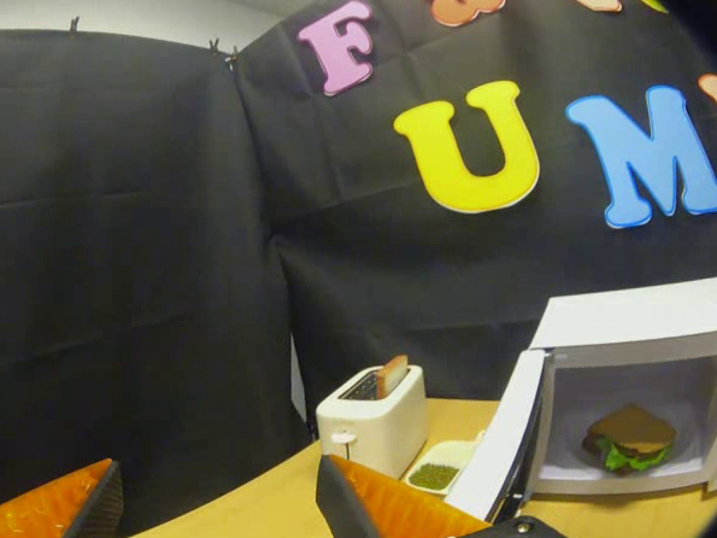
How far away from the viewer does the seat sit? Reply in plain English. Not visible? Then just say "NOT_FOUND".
NOT_FOUND
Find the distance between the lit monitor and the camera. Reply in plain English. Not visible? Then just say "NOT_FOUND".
NOT_FOUND
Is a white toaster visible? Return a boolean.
True
